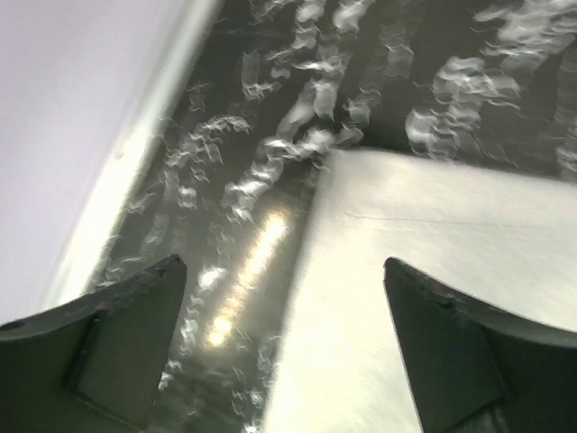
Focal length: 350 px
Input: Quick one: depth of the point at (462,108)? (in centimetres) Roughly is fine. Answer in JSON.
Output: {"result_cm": 30}
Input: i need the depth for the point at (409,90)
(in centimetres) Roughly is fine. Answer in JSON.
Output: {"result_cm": 30}
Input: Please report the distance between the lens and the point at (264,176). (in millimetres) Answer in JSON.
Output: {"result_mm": 324}
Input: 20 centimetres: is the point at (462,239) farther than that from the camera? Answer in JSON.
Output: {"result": true}
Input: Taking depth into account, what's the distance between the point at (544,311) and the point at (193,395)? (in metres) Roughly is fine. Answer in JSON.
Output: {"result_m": 0.33}
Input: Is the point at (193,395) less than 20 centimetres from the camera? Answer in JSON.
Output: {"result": false}
